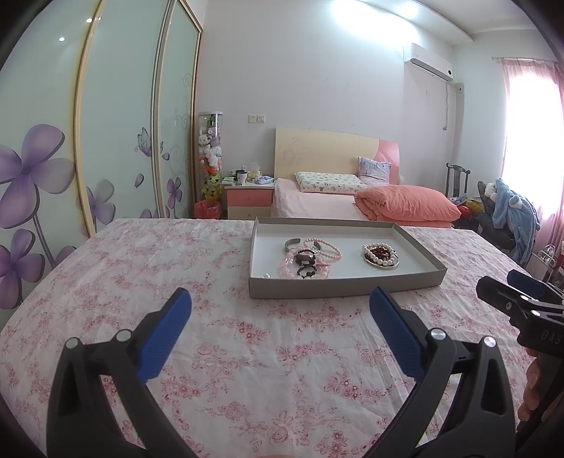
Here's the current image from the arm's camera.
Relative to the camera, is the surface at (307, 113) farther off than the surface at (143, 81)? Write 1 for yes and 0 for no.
1
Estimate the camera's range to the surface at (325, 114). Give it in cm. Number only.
211
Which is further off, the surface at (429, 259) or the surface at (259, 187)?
surface at (259, 187)
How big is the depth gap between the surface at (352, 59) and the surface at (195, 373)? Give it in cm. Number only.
166
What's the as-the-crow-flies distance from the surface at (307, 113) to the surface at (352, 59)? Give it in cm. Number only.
94
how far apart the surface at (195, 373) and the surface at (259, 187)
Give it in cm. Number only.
194
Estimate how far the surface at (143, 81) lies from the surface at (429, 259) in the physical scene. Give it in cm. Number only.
169
